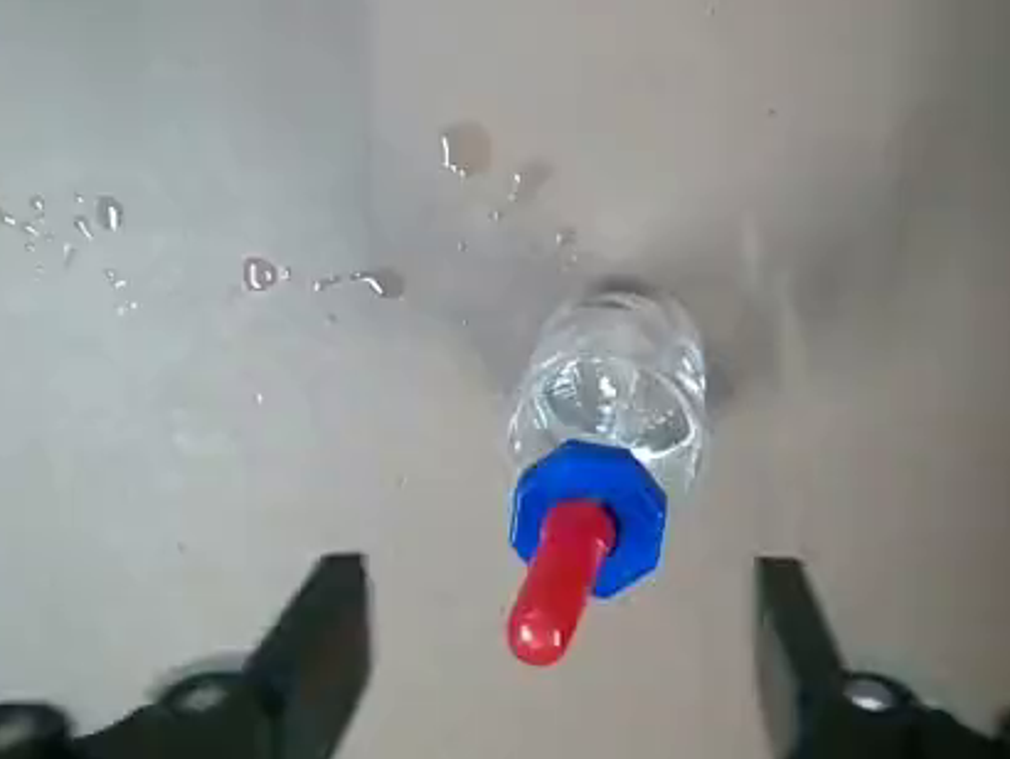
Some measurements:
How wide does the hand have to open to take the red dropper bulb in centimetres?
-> 1.3 cm
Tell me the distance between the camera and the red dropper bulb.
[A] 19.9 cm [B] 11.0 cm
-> [A]
